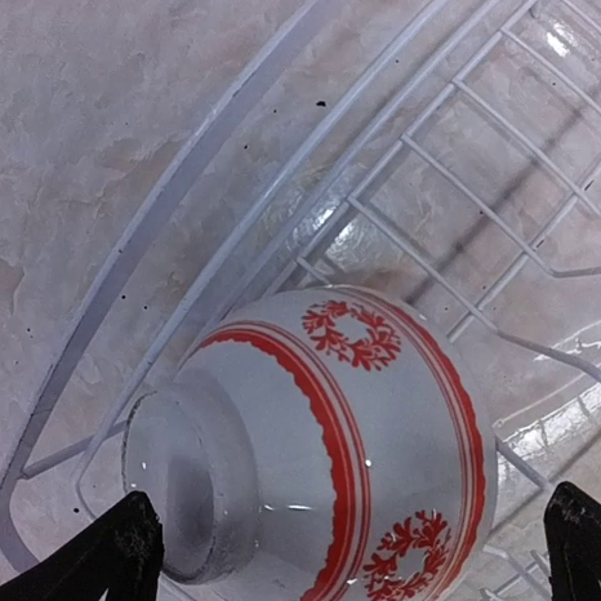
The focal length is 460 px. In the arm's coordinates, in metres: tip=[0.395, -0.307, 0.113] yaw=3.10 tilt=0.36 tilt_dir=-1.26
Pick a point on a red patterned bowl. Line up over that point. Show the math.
Red patterned bowl: pixel (312, 459)
Spot straight below the gripper: (350, 517)
Error right in the picture ≈ -0.007 m
Error up in the picture ≈ 0.018 m
Picture right, in the arm's axes = (cos(yaw), sin(yaw)) = (cos(3.10), sin(3.10)) = (-0.999, 0.042)
Picture up, in the arm's axes = (-sin(yaw), cos(yaw)) = (-0.042, -0.999)
Move = error right · picture right + error up · picture up = -0.007 · (-0.999, 0.042) + 0.018 · (-0.042, -0.999) = (0.006, -0.018) m
New position = tip + move = (0.395, -0.307) + (0.006, -0.018) = (0.401, -0.325) m
Distance to move = √(0.006² + (-0.018)²) = 0.019 m
Already lined up (within 0.02 m)? 0.019 < 0.02, so yes
